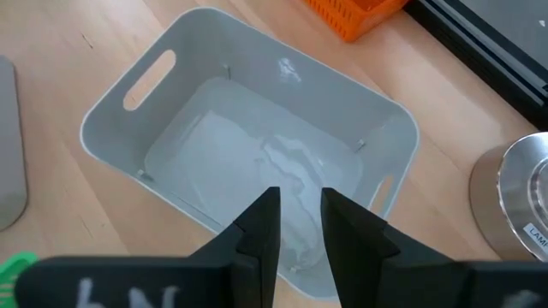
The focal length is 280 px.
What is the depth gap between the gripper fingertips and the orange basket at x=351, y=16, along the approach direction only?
199 millimeters.

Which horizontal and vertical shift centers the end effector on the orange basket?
Right 63 millimeters / up 86 millimeters.

